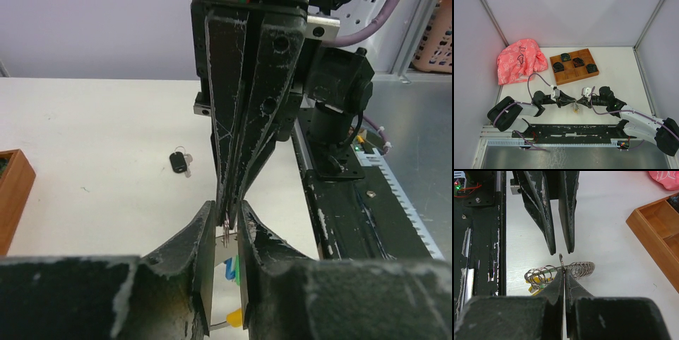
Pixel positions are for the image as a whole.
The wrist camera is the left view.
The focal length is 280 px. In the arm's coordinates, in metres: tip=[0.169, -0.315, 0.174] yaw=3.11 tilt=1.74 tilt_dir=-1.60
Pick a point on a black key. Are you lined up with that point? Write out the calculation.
Black key: pixel (180, 162)
Spot straight below the gripper: (234, 321)
Offset right in the picture ~ -0.078 m
Offset up in the picture ~ 0.227 m
Picture right, in the arm's axes = (cos(yaw), sin(yaw)) = (cos(3.11), sin(3.11)) = (-1.000, 0.032)
Picture up, in the arm's axes = (-sin(yaw), cos(yaw)) = (-0.032, -1.000)
Move = offset right * picture right + offset up * picture up = -0.078 * (-1.000, 0.032) + 0.227 * (-0.032, -1.000) = (0.071, -0.229) m
Goal = tip + move = (0.169, -0.315) + (0.071, -0.229) = (0.240, -0.544) m
Distance to move = sqrt(0.071**2 + (-0.229)**2) = 0.240 m
Lined up (within 0.02 m)? 0.240 >= 0.02, so no
